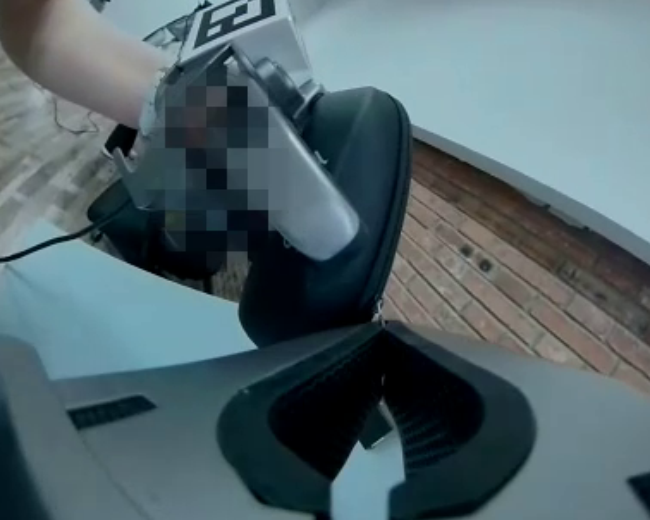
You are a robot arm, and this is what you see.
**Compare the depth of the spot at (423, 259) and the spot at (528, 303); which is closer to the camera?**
The spot at (528, 303)

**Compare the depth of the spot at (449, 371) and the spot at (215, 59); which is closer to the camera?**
The spot at (449, 371)

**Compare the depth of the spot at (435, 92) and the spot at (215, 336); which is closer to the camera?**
The spot at (215, 336)

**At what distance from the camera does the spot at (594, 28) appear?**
36.6 cm

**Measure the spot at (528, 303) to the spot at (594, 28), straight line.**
103.2 cm

